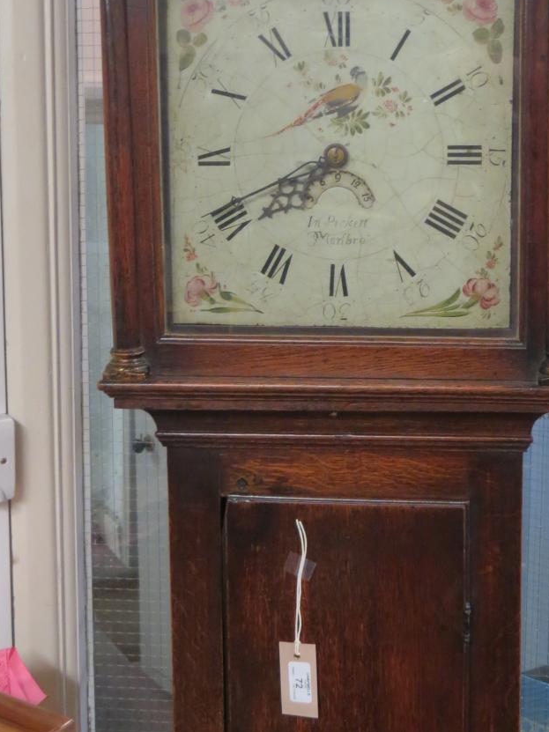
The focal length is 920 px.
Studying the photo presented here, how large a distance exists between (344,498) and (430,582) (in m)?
0.12

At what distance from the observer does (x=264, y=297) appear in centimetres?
92

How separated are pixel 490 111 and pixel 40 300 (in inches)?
27.3

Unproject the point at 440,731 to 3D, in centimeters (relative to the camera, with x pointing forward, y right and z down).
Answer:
(100, 17, 37)

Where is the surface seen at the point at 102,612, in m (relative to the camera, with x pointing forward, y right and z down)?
(1.45, -0.25, 0.36)

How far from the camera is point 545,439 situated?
135 centimetres

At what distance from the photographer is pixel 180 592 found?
40.0 inches

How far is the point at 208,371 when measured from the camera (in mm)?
939

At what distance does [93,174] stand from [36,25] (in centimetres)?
22

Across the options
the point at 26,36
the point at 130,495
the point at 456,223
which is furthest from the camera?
the point at 130,495

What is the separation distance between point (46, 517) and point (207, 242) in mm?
587

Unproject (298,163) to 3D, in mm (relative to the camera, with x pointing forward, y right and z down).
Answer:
(887, 23, -198)

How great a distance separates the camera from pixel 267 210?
90cm

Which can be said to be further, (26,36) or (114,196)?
(26,36)

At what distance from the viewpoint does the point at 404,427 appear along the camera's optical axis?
94 cm

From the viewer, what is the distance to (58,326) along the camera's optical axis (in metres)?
1.29

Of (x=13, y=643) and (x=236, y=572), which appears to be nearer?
(x=236, y=572)

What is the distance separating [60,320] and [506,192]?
2.22ft

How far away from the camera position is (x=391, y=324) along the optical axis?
906 millimetres

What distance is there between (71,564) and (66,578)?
20mm

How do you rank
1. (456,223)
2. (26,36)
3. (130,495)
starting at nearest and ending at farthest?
(456,223)
(26,36)
(130,495)

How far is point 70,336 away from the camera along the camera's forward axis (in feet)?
4.27

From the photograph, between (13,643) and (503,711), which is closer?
(503,711)
